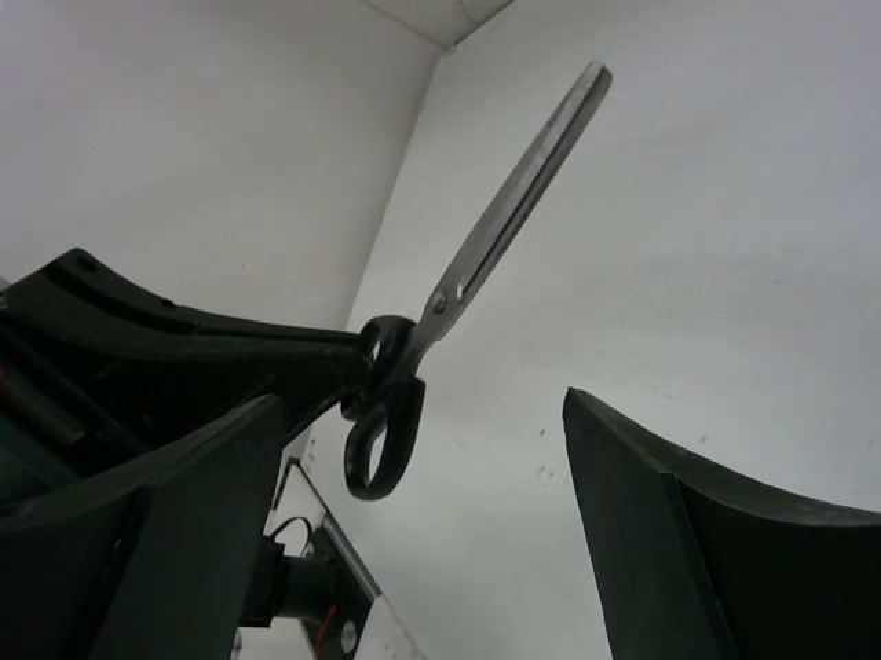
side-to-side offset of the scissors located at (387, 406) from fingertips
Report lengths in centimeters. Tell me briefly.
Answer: Measured left/right from the fingertips, the scissors located at (387, 406) sits 1.3 centimeters to the left.
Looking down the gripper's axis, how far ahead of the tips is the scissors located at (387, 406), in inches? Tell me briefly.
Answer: To be level with the scissors located at (387, 406), the gripper must still advance 0.7 inches.
